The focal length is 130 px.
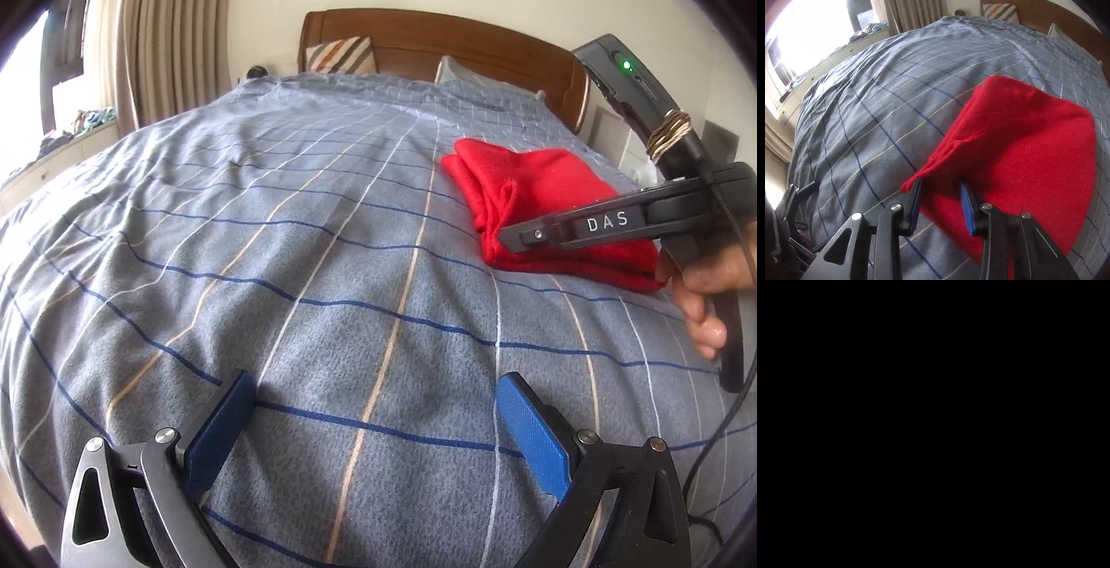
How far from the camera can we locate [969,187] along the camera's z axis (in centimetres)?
9.7

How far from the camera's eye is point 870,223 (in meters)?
0.062

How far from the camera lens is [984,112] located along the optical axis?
0.394 ft

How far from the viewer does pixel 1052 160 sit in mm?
98

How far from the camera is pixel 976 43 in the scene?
0.331 meters

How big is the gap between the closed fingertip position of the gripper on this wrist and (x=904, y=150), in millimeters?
52

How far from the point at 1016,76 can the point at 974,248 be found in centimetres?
28.2

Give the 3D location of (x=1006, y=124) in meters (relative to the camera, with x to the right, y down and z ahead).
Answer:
(0.067, -0.023, 0.119)

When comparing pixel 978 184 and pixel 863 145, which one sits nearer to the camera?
pixel 978 184

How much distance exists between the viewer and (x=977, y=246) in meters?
0.079

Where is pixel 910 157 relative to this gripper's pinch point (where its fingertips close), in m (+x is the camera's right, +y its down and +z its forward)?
(-0.029, -0.027, 0.003)

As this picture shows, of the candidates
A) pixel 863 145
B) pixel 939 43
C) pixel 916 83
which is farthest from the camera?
pixel 939 43

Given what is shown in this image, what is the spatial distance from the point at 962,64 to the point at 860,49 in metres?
1.704

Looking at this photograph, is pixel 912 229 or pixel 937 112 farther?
pixel 937 112

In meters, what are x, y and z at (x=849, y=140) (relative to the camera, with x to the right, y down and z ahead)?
(-0.124, -0.010, 0.154)

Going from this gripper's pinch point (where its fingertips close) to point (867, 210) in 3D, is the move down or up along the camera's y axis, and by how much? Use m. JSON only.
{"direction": "down", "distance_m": 0.024}

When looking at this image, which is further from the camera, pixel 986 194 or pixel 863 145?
pixel 863 145

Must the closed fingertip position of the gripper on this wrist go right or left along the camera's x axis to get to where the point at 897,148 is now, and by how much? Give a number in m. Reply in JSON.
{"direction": "left", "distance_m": 0.046}

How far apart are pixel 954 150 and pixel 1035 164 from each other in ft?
0.269

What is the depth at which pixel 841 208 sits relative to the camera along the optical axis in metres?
0.105

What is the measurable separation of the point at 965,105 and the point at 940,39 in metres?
0.406

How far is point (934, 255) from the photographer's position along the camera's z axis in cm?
8.1

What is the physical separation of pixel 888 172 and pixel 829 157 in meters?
0.108

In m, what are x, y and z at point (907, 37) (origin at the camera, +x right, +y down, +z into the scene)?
(-0.150, -0.522, 0.452)

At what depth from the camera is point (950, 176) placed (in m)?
0.112

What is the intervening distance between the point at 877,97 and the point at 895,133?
9.8cm

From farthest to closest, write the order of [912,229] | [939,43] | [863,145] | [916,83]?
[939,43], [916,83], [863,145], [912,229]
